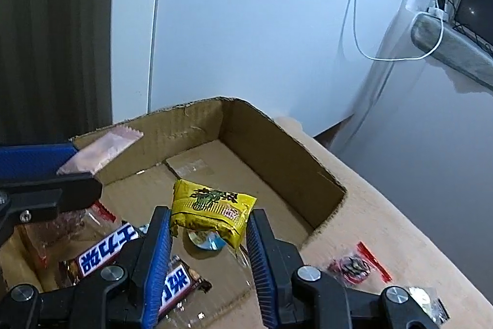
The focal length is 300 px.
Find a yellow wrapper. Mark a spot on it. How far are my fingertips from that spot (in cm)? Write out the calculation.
Where the fingertips would meet: pixel (207, 223), depth ≈ 12.9 cm
Yellow wrapper: pixel (200, 207), depth ≈ 11.2 cm
Forward = object depth − fingertip depth = 11.2 − 12.9 = -1.7 cm
Right of the fingertips ≈ -0.3 cm
Down from the fingertips ≈ -1.1 cm
Total distance = √(forward² + right² + down²) = √((-1.7)² + (-0.3)² + (-1.1)²) = 2.0 cm
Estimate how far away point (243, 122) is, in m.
0.32
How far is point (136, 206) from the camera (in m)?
0.26
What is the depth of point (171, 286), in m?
0.19
